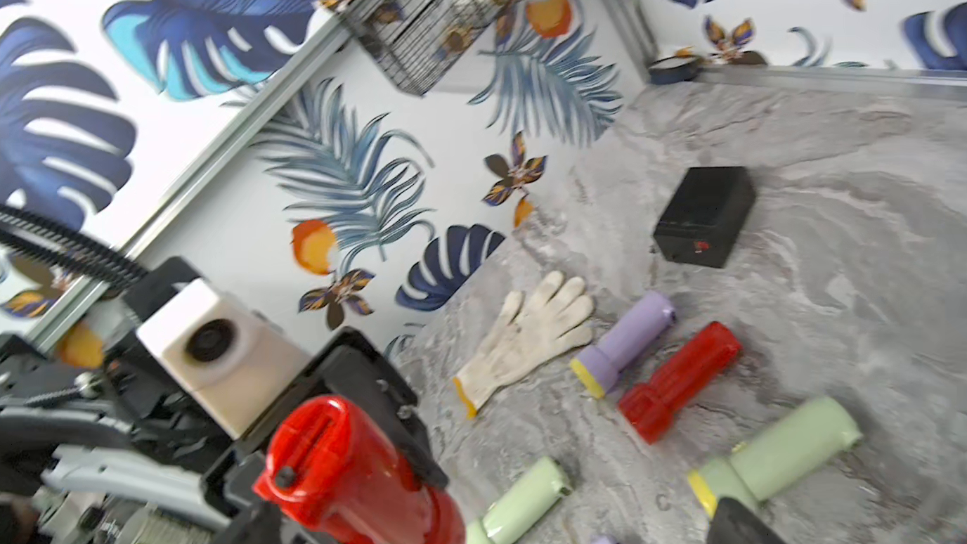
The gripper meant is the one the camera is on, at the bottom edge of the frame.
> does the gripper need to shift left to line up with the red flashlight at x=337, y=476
yes
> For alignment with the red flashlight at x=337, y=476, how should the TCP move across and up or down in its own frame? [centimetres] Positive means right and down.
[-5.1, 3.6]
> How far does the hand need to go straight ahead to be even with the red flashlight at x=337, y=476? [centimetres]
4.2
